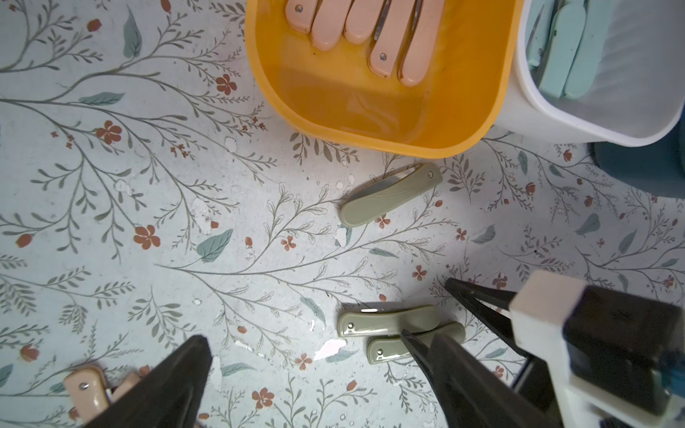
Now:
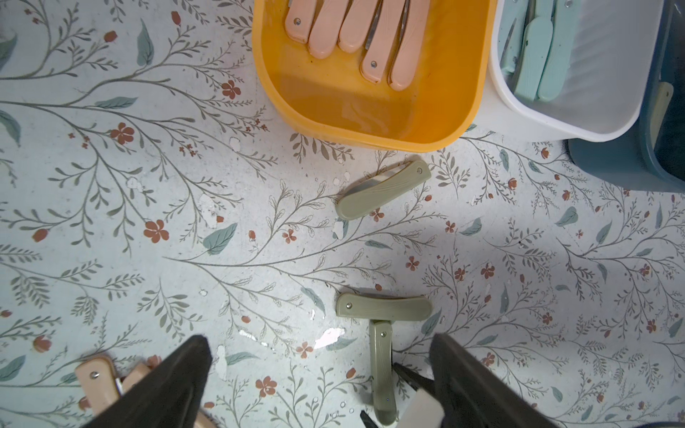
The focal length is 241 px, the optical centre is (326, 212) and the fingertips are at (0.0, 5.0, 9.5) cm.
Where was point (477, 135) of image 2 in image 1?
[494, 135]
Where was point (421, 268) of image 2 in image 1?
[429, 278]
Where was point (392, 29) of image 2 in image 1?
[405, 16]
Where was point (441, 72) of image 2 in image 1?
[458, 67]
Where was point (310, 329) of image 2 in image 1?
[310, 340]
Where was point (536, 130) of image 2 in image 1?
[561, 132]
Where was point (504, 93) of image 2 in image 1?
[529, 91]
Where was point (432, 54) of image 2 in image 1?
[448, 46]
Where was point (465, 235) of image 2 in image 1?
[476, 243]
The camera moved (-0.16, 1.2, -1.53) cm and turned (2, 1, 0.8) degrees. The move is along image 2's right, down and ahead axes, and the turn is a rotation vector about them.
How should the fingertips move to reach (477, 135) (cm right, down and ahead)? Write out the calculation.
Same point in image 1: (494, 135)
Lens distortion: small
Without the rotation = (494, 135) rotated by (-2, -1, -0.8) degrees = (485, 143)
Disparity in x = 485 - 477 = 8 px, too small to triangulate
Estimated depth ~ 24.6 cm
Right of the camera ~ 15.6 cm
Down from the camera ~ -7.4 cm
Offset = (right, down, depth) - fingertips = (15.6, -7.4, 24.6) - (0.0, 5.0, 9.5) = (15.6, -12.4, 15.1) cm
Between the fingers? no
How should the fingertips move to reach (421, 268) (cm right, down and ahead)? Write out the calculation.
Same point in image 1: (429, 278)
Lens distortion: small
Without the rotation = (429, 278) rotated by (-2, -1, -0.8) degrees = (426, 285)
Disparity in y = 285 - 268 = 17 px
Pixels from centre = 285 - 212 = 73 px
Depth = (focal length * move down - pixels from centre * move ahead) / disparity = (241 * 1.2 - 73 * (-1.53)) / 17 = (289.2 - (-111.69)) / 17 = 400.89 / 17 = 23.6 cm
Right of the camera ~ 9.4 cm
Down from the camera ~ 5.2 cm
Offset = (right, down, depth) - fingertips = (9.4, 5.2, 23.6) - (0.0, 5.0, 9.5) = (9.4, 0.2, 14.1) cm
Between the fingers? no
